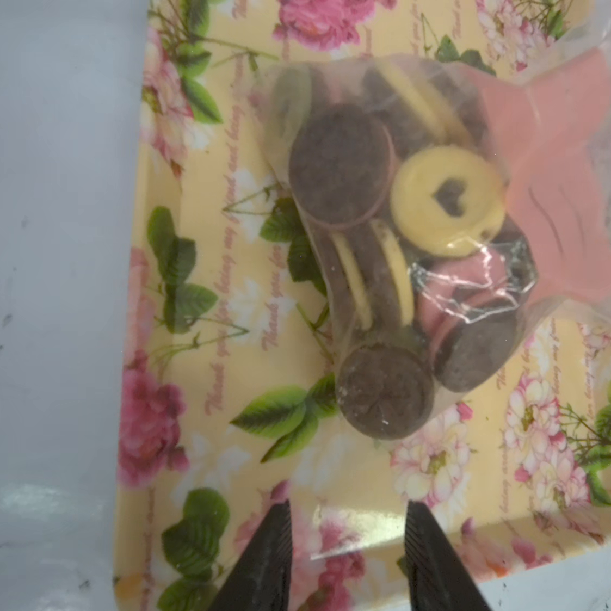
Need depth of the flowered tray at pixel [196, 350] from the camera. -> 116 millimeters
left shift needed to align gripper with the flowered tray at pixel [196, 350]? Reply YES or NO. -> YES
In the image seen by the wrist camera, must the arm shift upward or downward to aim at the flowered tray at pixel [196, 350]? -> up
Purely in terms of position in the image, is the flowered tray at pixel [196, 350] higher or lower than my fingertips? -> higher
